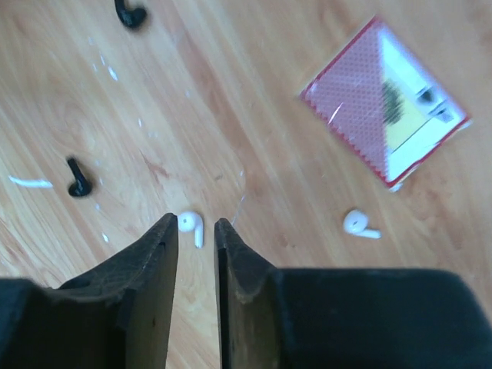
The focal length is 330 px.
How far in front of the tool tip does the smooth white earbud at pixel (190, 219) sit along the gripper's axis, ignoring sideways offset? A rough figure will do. 6 cm.
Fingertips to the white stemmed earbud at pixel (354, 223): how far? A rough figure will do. 15 cm.
